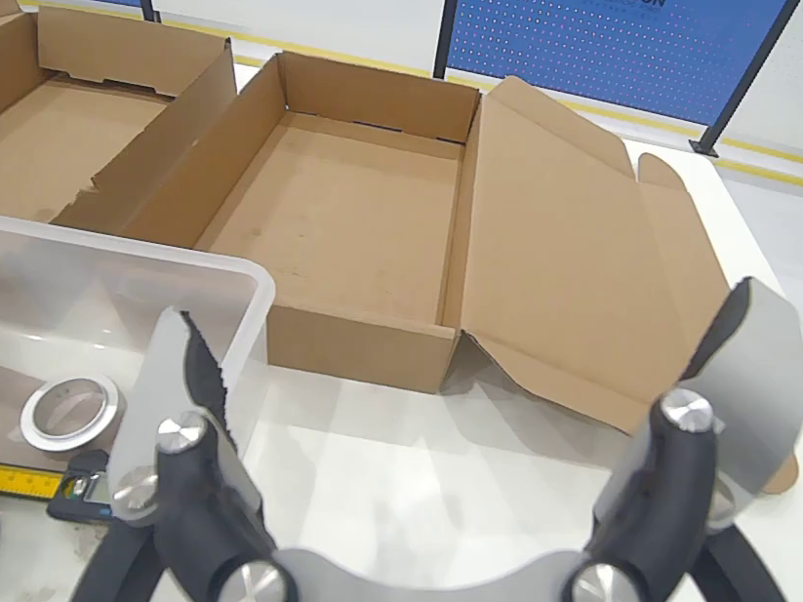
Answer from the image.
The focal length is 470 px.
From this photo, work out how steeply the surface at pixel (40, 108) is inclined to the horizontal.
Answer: 1 deg
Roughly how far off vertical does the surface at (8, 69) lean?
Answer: 11 deg
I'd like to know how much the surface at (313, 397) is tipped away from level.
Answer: 0 deg
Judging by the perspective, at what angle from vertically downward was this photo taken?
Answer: 40 deg
